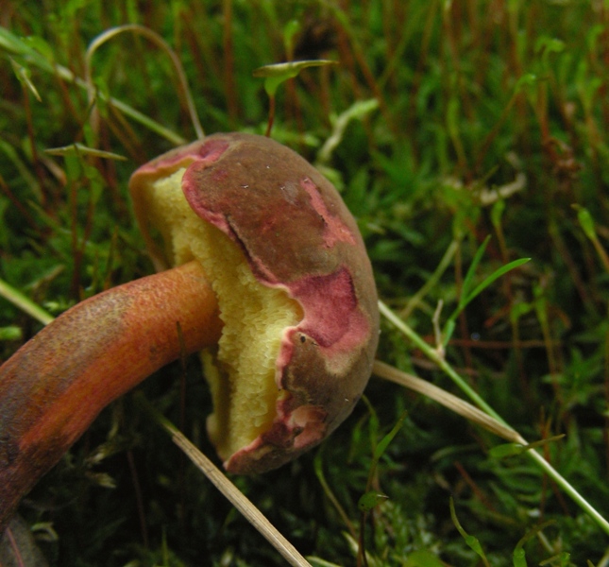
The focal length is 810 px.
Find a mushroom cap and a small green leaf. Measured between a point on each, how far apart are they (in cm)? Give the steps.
Mushroom cap: pixel (292, 264), depth ≈ 9.7 cm
Small green leaf: pixel (285, 72), depth ≈ 10.7 cm
Gap in the image plane ≈ 2.6 cm
Depth gap = 10.7 - 9.7 = 1.0 cm
Total distance = sqrt(gap in the image plane^2 + depth gap^2) = sqrt(2.6^2 + 1.0^2) = 2.8 cm
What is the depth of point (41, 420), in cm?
9.7
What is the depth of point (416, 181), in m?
0.15
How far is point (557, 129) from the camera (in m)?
0.16
